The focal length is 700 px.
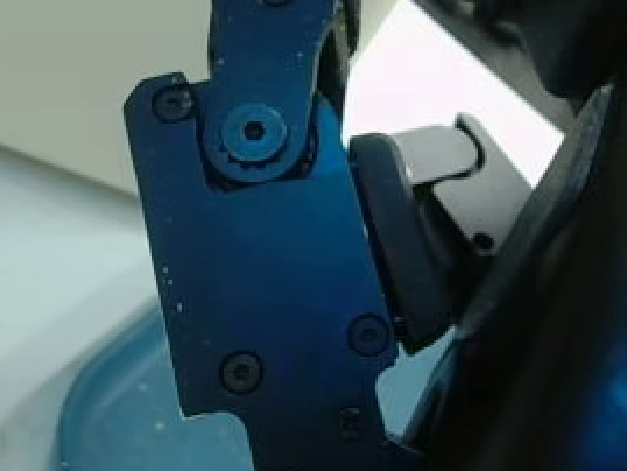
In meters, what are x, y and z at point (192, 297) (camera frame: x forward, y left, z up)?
(0.073, 0.012, -0.006)

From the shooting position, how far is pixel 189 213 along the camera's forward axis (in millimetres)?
74

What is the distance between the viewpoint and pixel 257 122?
7.3 cm

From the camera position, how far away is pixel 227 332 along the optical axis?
7.3 centimetres

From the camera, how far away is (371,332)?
7.2 cm

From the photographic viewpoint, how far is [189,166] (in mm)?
74

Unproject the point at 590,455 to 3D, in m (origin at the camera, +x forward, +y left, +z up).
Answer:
(0.051, -0.021, -0.017)

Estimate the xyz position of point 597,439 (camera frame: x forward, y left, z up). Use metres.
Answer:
(0.051, -0.021, -0.016)

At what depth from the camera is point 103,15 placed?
0.211 meters

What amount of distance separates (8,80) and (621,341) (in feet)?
0.694

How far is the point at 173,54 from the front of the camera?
0.720 ft

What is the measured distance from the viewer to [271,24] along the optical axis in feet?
0.242

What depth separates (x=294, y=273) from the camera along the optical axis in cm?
7.2
